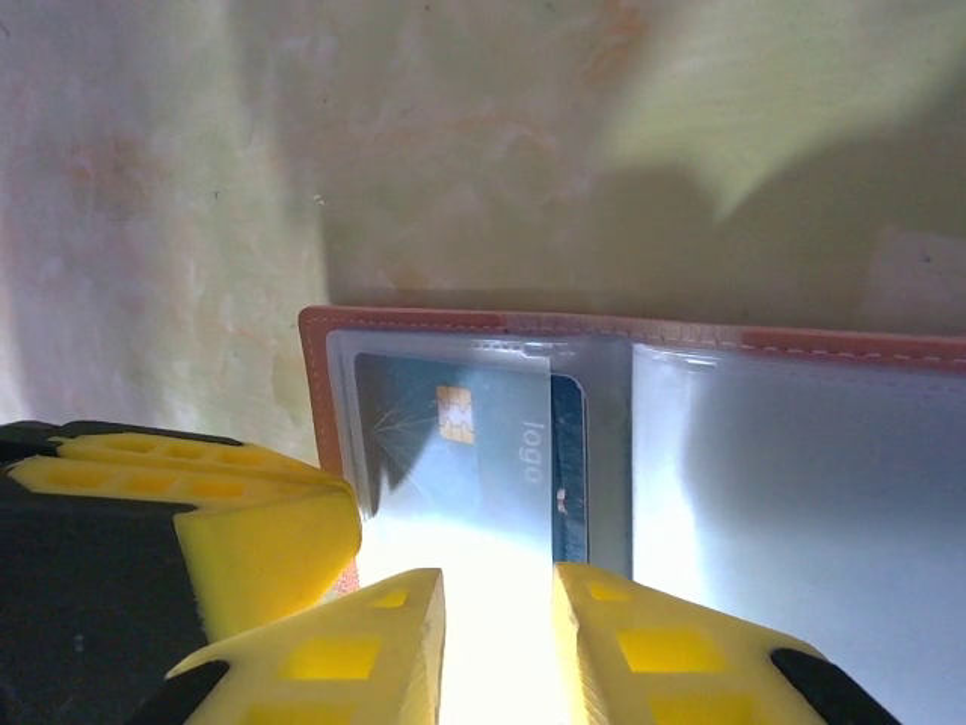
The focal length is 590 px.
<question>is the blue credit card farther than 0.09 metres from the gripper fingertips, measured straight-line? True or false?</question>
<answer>false</answer>
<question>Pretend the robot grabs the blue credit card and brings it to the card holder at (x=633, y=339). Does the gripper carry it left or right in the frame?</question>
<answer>right</answer>
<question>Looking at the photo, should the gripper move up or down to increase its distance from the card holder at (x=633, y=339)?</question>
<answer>down</answer>
